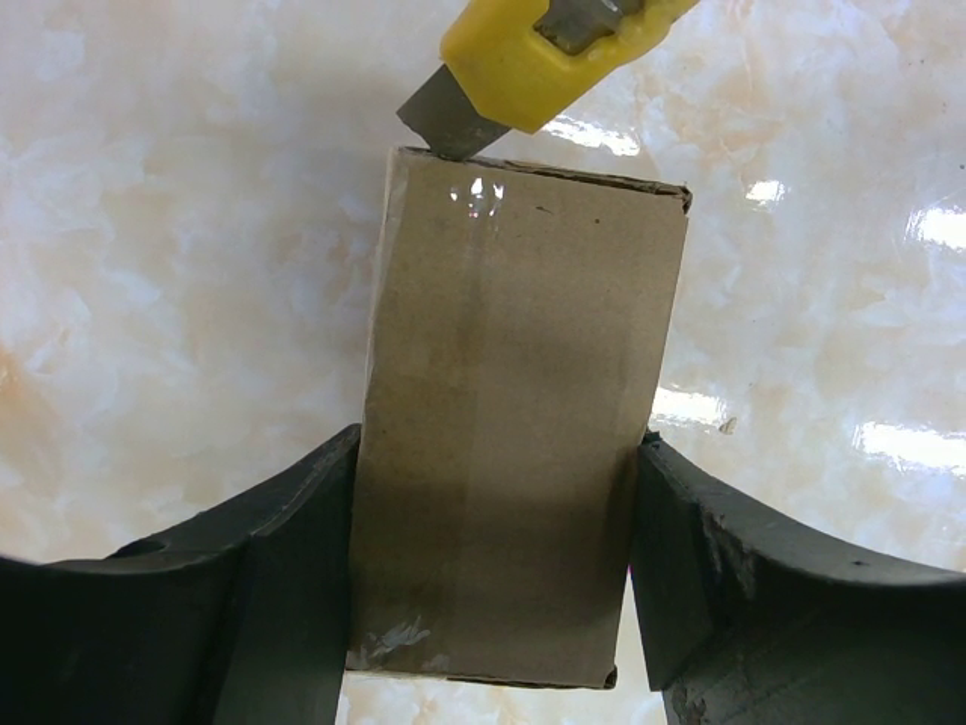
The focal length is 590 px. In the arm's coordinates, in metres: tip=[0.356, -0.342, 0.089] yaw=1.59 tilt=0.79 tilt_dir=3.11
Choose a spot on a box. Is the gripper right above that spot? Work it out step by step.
Box: pixel (513, 422)
Where the gripper would land: (494, 439)
Gap right in the image ≈ 0.003 m
Gap up in the image ≈ 0.010 m
Image right, in the arm's axes = (cos(yaw), sin(yaw)) = (cos(1.59), sin(1.59)) = (-0.019, 1.000)
Image up, in the arm's axes = (-sin(yaw), cos(yaw)) = (-1.000, -0.019)
Move = gap right * image right + gap up * image up = 0.003 * (-0.019, 1.000) + 0.010 * (-1.000, -0.019) = (-0.010, 0.003) m
New position = tip + move = (0.356, -0.342) + (-0.010, 0.003) = (0.346, -0.339) m
Distance to move = sqrt((-0.010)^2 + 0.003^2) = 0.010 m
Lined up (within 0.02 m)? 0.010 < 0.02, so yes
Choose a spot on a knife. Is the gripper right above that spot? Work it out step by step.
Knife: pixel (530, 53)
Where the gripper would land: (494, 439)
Gap right in the image ≈ 0.003 m
Gap up in the image ≈ 0.069 m
Image right, in the arm's axes = (cos(yaw), sin(yaw)) = (cos(1.59), sin(1.59)) = (-0.019, 1.000)
Image up, in the arm's axes = (-sin(yaw), cos(yaw)) = (-1.000, -0.019)
Move = gap right * image right + gap up * image up = 0.003 * (-0.019, 1.000) + 0.069 * (-1.000, -0.019) = (-0.069, 0.002) m
New position = tip + move = (0.356, -0.342) + (-0.069, 0.002) = (0.287, -0.340) m
Distance to move = sqrt((-0.069)^2 + 0.002^2) = 0.069 m
Lined up (within 0.02 m)? 0.069 >= 0.02, so no
